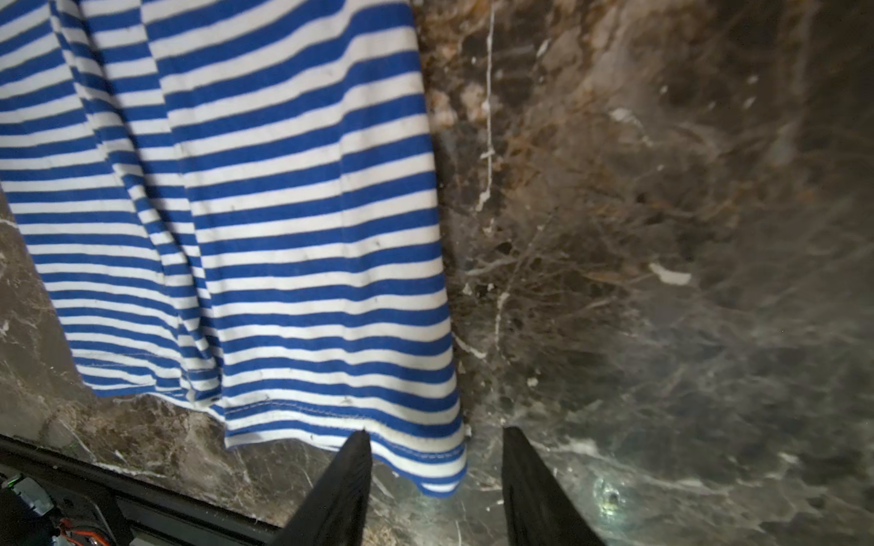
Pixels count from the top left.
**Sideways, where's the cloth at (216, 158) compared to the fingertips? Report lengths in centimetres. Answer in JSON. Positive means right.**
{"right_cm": -7.9}

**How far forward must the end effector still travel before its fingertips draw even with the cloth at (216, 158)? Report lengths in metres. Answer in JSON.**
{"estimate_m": 0.051}

